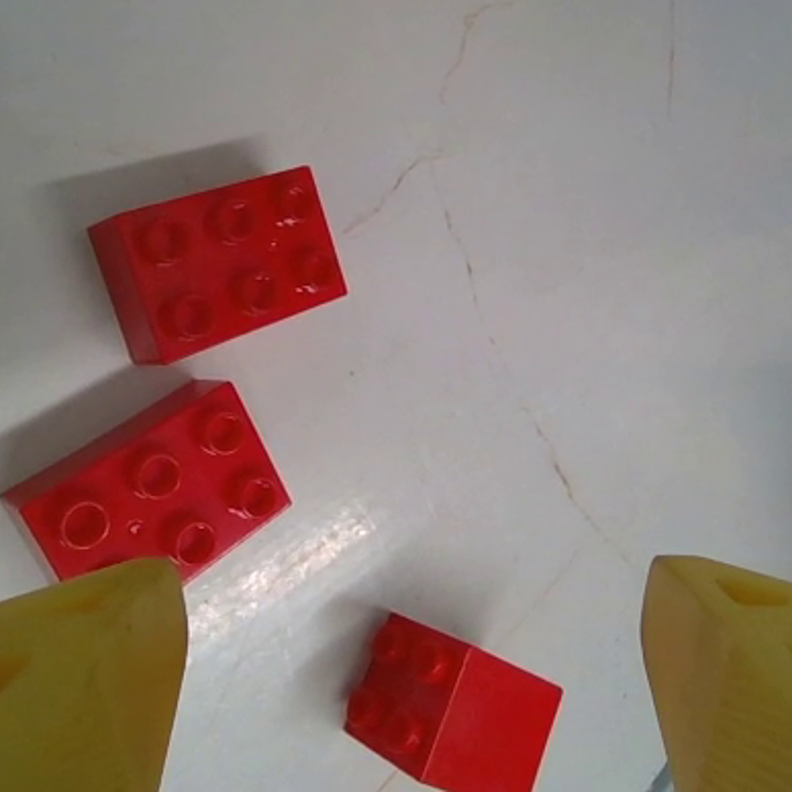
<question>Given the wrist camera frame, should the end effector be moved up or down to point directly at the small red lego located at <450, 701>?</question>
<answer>down</answer>
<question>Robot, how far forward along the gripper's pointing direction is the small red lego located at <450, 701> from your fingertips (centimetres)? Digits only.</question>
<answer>5.8</answer>
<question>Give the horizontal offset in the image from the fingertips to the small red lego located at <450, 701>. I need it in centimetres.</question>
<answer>1.0 right</answer>
